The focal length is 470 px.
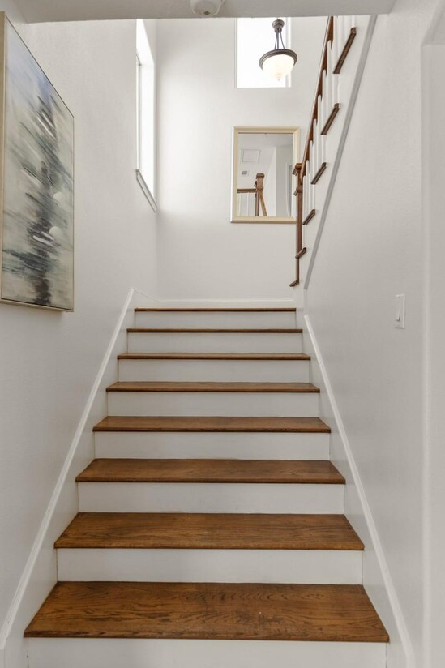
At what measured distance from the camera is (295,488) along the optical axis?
1.91m

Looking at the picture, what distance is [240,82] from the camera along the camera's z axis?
177 inches

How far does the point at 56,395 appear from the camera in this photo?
5.84ft

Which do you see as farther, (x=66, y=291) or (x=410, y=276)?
(x=66, y=291)

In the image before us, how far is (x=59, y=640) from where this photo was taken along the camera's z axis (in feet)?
4.74

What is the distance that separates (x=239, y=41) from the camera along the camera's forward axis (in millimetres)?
4519

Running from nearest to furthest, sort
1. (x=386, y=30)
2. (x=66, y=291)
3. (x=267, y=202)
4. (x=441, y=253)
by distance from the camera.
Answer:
(x=441, y=253)
(x=386, y=30)
(x=66, y=291)
(x=267, y=202)

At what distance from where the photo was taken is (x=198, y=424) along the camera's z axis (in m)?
2.20

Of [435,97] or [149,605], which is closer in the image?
[435,97]

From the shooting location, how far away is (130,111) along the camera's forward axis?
319 cm

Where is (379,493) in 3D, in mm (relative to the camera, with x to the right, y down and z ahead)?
(519, 527, 1557)

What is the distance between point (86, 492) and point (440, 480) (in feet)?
4.49

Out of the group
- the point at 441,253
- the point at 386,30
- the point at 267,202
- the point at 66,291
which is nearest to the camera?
the point at 441,253

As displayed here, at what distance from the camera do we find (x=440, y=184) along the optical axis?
1200mm

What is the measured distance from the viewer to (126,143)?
10.0 feet

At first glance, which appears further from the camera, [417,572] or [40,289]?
[40,289]

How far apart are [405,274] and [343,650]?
1159 millimetres

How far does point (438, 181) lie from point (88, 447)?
172cm

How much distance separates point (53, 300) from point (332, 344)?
4.19 feet

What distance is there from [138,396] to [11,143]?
1.41m

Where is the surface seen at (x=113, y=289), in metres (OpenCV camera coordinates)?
(-0.65, -0.27, 2.76)

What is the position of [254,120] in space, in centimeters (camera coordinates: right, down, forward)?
(31, -206, 450)

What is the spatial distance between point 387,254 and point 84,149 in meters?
1.50
